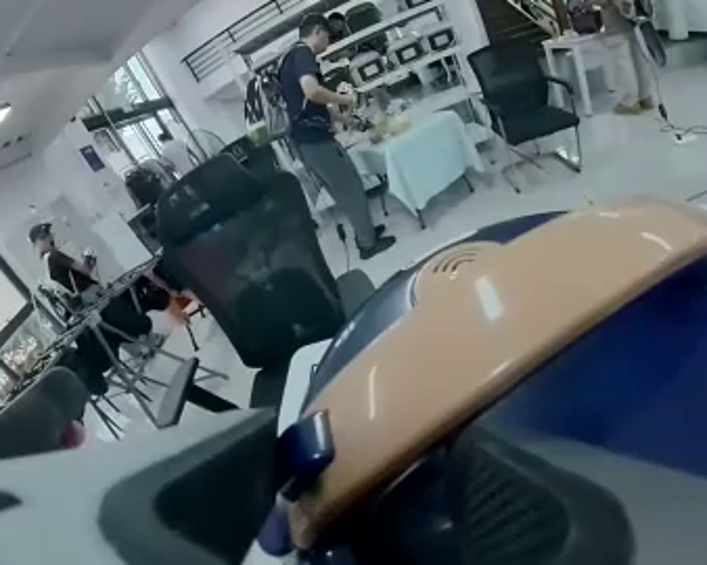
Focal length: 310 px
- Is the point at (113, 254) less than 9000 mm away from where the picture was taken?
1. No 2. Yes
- 2. Yes
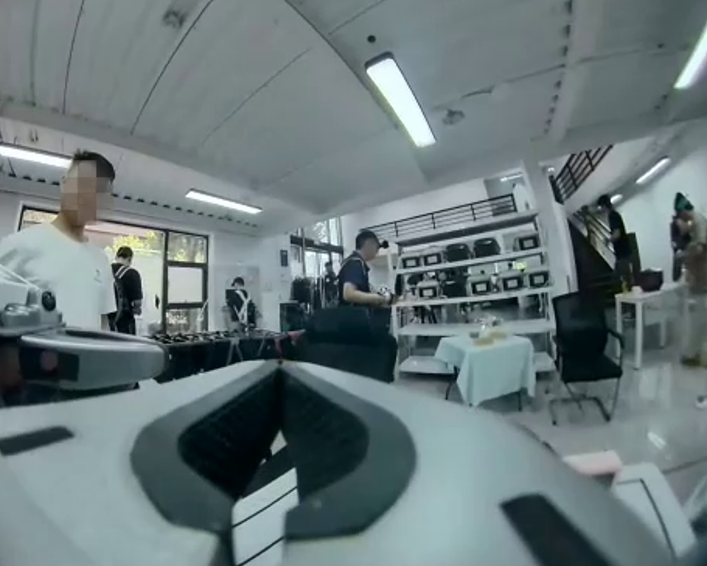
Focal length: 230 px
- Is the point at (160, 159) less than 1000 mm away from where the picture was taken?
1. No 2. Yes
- 1. No
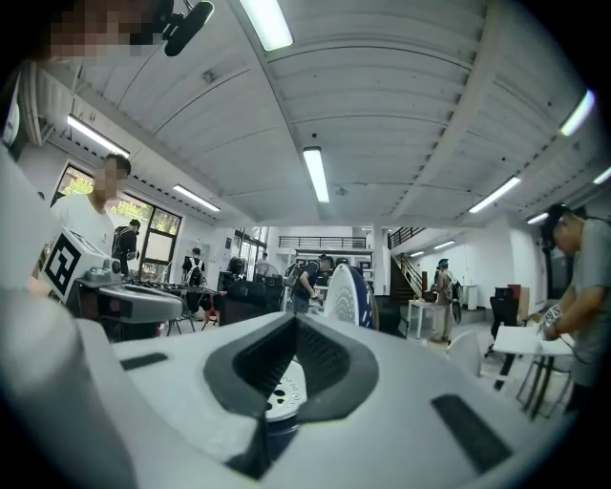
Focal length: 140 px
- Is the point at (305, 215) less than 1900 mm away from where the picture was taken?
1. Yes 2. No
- 2. No
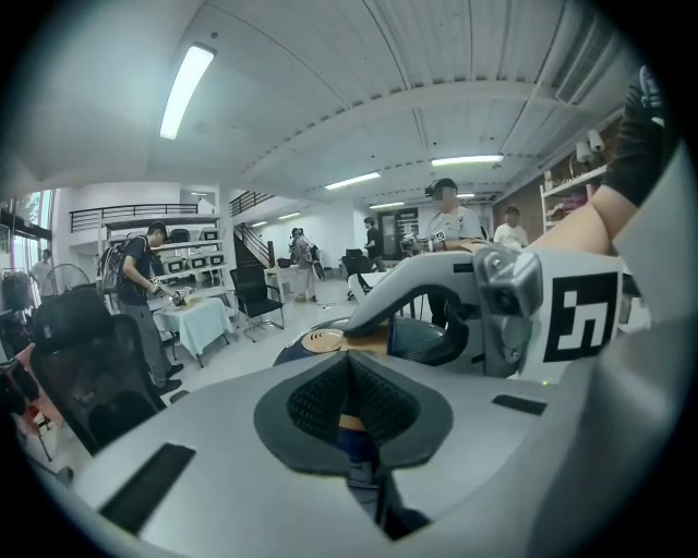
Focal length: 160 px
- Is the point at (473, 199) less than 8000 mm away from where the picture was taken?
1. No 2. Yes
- 2. Yes
